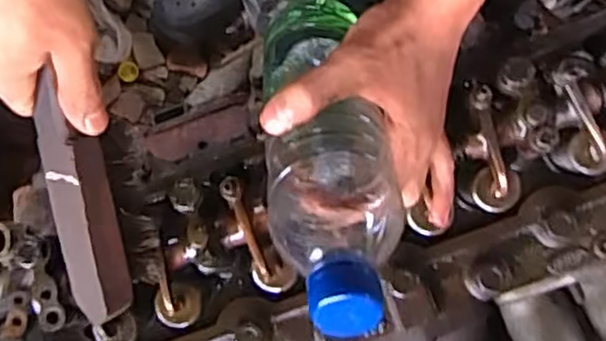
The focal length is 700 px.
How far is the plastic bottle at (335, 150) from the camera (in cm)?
38.2
